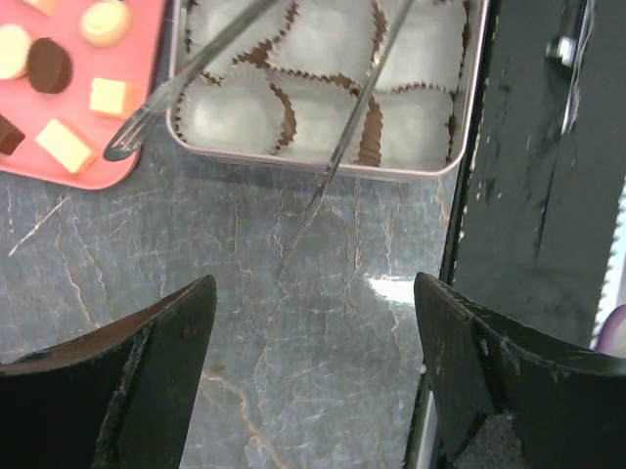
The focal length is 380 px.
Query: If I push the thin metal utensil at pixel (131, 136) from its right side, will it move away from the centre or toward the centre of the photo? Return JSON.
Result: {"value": "away from the centre"}
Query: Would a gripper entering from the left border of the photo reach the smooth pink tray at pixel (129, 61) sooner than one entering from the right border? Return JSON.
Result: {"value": "yes"}
